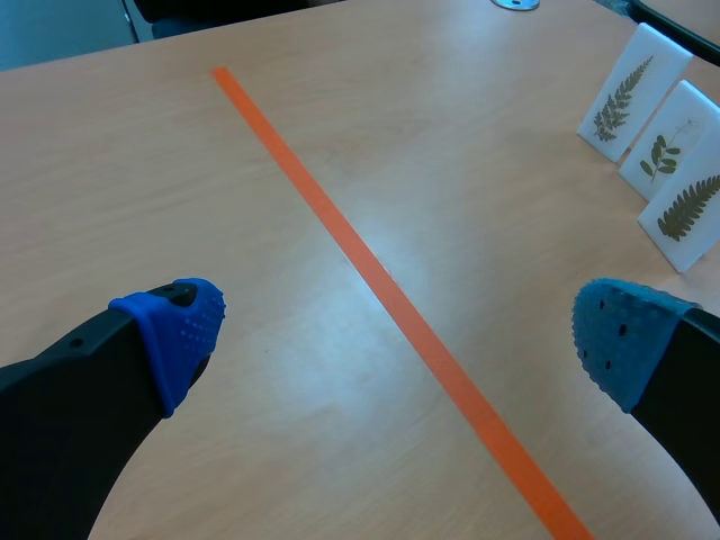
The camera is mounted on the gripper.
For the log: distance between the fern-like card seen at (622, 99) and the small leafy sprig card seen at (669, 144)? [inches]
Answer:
Roughly 2.6 in in a straight line.
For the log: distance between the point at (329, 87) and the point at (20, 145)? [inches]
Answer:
Roughly 11.7 in in a straight line.
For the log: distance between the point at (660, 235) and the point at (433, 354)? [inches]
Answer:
Roughly 9.0 in in a straight line.
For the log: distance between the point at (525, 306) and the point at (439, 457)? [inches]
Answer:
Roughly 5.2 in in a straight line.
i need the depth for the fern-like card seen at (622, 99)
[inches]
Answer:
Close to 15.9 in.
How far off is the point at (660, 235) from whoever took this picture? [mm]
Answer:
Close to 369 mm.
